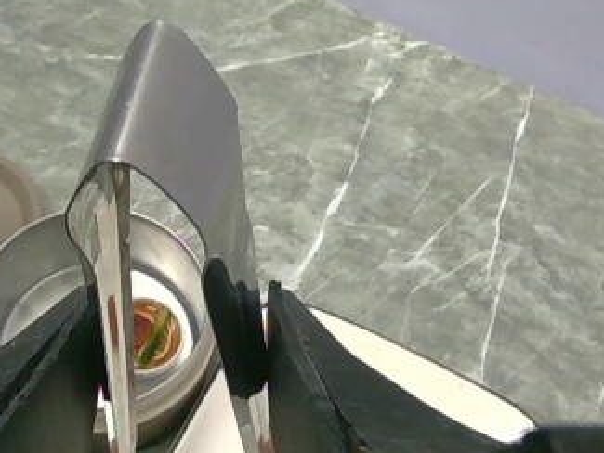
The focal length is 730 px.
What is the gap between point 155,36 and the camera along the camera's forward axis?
13.1cm

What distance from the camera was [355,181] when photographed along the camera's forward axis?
1.562 feet

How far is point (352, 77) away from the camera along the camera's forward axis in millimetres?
535

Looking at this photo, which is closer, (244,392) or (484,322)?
(244,392)

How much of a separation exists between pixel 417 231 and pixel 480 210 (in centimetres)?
4.7

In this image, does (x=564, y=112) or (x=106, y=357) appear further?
(x=564, y=112)

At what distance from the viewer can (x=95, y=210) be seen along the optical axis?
0.377ft

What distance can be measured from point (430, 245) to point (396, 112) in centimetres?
11.3

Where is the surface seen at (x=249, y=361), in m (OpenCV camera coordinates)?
(-0.010, 0.025, 0.134)

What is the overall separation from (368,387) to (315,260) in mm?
339

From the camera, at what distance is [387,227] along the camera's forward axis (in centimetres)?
45.8

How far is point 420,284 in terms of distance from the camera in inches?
17.18

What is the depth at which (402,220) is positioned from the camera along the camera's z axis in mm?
463

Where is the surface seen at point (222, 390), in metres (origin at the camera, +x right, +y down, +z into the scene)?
(-0.038, 0.076, 0.339)

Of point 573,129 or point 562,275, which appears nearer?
point 562,275

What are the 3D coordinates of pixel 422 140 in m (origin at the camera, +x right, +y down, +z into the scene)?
(0.080, -0.059, 0.507)

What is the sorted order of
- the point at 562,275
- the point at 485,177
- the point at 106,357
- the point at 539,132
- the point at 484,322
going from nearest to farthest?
the point at 106,357 → the point at 484,322 → the point at 562,275 → the point at 485,177 → the point at 539,132

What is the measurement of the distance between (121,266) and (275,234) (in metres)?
0.319

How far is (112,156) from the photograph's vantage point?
109mm

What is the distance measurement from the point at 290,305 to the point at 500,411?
0.862 ft

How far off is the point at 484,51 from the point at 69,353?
19.96 inches

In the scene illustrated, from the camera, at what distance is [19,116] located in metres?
0.461

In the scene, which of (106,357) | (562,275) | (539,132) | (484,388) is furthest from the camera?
(539,132)
